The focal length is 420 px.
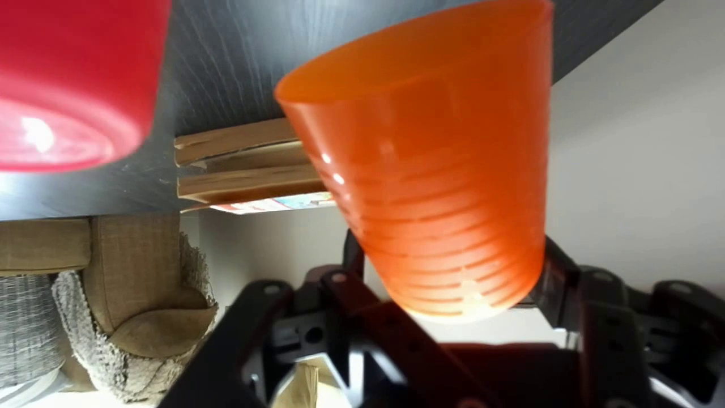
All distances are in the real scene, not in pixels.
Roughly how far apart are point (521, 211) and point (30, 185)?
0.455 metres

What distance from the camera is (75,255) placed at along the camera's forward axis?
105.0 cm

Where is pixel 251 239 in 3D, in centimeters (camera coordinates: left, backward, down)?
(38.7, -140.9, 11.4)

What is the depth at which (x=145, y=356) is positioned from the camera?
1100 millimetres

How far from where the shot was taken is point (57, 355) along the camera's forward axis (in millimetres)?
1156

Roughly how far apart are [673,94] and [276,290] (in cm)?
42.3

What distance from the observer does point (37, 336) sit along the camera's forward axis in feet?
3.582

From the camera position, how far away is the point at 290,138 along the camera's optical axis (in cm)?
27.7

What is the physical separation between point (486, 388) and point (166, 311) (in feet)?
3.932

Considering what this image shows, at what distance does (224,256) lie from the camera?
5.073 feet

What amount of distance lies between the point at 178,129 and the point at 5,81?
0.258m

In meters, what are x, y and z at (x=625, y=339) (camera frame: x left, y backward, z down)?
(-0.055, -0.089, 0.029)

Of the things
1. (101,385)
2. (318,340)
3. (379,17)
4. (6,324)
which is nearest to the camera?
(318,340)

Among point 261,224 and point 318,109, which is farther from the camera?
point 261,224

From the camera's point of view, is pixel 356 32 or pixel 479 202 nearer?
pixel 479 202

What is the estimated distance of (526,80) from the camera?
0.293ft

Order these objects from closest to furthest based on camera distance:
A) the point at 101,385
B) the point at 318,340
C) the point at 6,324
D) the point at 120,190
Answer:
the point at 318,340 < the point at 120,190 < the point at 6,324 < the point at 101,385

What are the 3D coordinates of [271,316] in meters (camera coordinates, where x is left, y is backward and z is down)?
(0.023, -0.103, 0.027)

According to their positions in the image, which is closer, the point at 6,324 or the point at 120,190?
the point at 120,190

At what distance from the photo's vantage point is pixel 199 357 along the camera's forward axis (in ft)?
0.291

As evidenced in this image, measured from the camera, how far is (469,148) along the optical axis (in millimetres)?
94

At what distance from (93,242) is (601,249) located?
1.161 meters

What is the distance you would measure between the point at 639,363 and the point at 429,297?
5.9 cm
